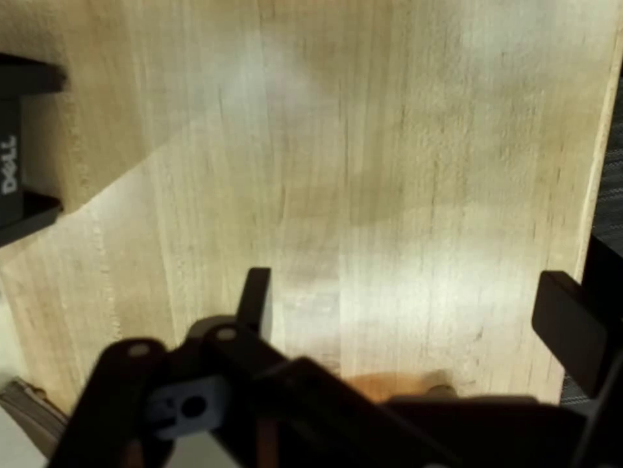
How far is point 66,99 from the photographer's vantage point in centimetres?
19.3

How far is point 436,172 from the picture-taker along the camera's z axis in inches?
7.59

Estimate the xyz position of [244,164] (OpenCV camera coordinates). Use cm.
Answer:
(-2.7, -2.9, 19.7)

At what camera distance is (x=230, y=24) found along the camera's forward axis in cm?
18.0

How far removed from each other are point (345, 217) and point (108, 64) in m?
0.112

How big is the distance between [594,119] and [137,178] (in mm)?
185

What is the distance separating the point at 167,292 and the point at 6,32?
0.122 m

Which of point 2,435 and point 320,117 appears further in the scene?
point 2,435

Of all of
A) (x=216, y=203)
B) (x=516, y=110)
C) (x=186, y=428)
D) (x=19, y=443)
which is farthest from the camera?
(x=19, y=443)

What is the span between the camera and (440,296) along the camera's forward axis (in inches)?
8.33

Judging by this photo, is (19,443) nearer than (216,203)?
No

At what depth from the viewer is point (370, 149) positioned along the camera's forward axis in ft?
0.628

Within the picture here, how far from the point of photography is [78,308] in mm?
227

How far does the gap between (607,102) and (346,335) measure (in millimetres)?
143

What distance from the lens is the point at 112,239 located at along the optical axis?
0.213m

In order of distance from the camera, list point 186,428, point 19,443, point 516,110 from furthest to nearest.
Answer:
point 19,443
point 516,110
point 186,428

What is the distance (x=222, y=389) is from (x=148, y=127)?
124 mm

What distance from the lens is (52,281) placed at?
0.222 meters

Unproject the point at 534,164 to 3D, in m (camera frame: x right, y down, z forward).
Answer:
(0.089, -0.028, 0.189)

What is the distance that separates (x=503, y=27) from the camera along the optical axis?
0.173 meters

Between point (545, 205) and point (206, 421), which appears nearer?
point (206, 421)

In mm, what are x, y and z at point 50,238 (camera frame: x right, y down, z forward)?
(-117, 2, 215)
